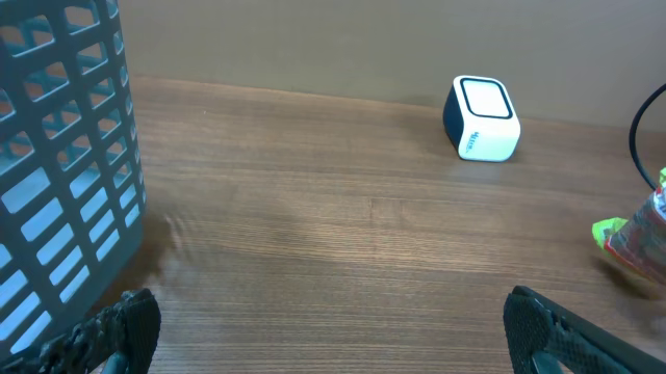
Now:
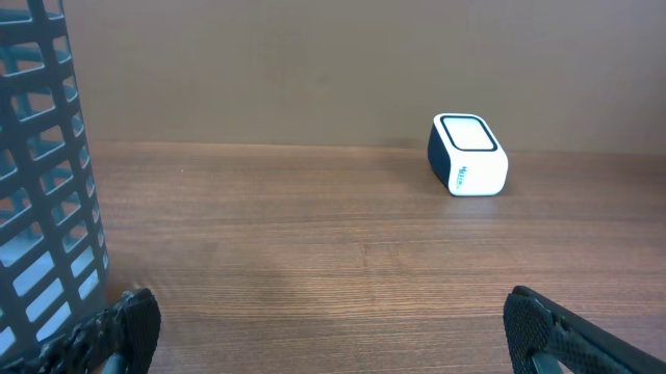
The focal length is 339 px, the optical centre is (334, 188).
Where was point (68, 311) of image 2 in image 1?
[117, 236]
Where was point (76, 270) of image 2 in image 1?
[123, 202]
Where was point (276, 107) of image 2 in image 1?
[297, 54]
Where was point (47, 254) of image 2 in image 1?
[101, 188]
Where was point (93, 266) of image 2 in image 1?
[135, 200]
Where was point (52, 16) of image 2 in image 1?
out of view
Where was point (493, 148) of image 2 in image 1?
[508, 115]
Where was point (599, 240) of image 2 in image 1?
[593, 214]
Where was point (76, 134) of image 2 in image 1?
[123, 84]
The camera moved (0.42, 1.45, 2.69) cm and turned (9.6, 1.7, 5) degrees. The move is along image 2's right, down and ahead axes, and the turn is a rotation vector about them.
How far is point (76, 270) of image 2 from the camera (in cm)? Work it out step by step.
Same point in image 1: (123, 202)
Lens distortion: small
With the camera's turn undone = (123, 202) rotated by (-9.6, -1.7, -5) degrees = (108, 281)
Disparity in x = 108 − 76 = 32 px
Pixels from centre = 108 − 334 = -226 px
Depth = (focal length × move right − pixels from centre × move ahead) / disparity = (339 × 0.42 − (-226) × 2.69) / 32 = (142.38 − (-607.94)) / 32 = 750.32 / 32 = 23.4 cm
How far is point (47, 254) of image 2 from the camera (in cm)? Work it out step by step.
Same point in image 1: (101, 188)
Lens distortion: small
With the camera's turn undone = (101, 188) rotated by (-9.6, -1.7, -5) degrees = (85, 268)
Disparity in x = 85 − 47 = 38 px
Pixels from centre = 85 − 334 = -249 px
Depth = (focal length × move right − pixels from centre × move ahead) / disparity = (339 × 0.42 − (-249) × 2.69) / 38 = (142.38 − (-669.81)) / 38 = 812.19 / 38 = 21.4 cm
